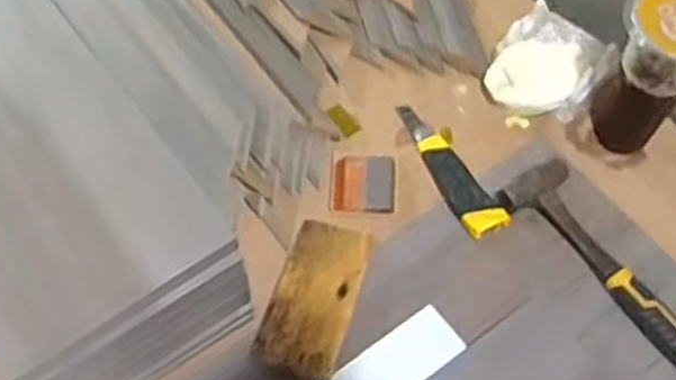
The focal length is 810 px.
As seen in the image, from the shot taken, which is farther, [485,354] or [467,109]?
[467,109]

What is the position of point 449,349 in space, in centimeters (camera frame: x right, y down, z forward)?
(10.0, 14.2, 72.4)

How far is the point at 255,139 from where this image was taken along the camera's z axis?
0.789m

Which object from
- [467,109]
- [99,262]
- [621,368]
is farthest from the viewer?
[467,109]

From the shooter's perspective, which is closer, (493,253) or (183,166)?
(183,166)

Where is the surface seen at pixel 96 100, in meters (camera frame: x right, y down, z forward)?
(-0.215, -0.080, 0.722)

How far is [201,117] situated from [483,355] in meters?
0.332

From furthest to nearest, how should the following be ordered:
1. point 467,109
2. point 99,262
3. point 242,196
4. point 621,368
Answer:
point 467,109, point 242,196, point 621,368, point 99,262

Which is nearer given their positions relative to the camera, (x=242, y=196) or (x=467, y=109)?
(x=242, y=196)

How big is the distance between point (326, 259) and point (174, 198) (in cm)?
16.5

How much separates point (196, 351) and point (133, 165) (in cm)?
18.3

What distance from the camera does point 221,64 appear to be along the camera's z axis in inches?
32.63

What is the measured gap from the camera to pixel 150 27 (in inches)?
32.27

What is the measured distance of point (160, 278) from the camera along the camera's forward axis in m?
0.652

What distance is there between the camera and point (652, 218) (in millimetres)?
838

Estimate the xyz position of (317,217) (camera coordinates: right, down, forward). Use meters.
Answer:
(-0.020, 0.027, 0.802)

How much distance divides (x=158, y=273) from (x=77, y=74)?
21.3 cm

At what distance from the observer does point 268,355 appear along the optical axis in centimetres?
71.6

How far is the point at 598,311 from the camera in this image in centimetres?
74.8

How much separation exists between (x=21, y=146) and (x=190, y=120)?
144 mm

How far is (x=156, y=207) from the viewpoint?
2.191 feet

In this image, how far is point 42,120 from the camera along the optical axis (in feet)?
2.321

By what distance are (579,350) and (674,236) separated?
0.626 feet
